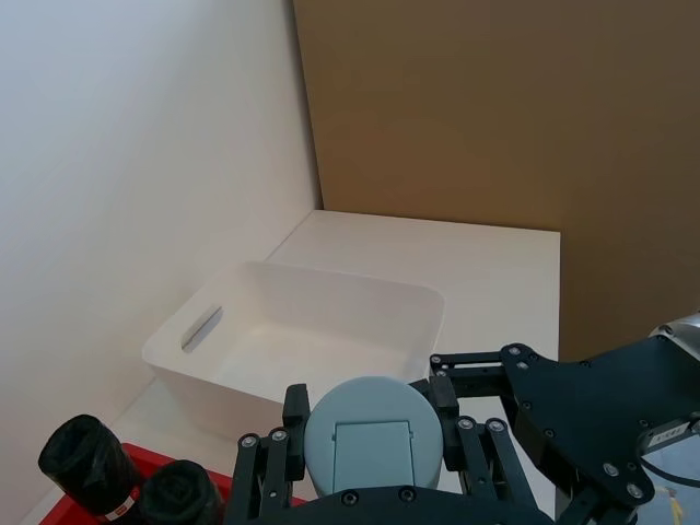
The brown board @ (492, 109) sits 72 cm from the camera.
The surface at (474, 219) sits 84 cm from the camera.
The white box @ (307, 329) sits 59 cm from the camera.
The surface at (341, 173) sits 90 cm from the camera.
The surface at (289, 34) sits 80 cm from the camera.
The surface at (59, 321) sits 45 cm from the camera.
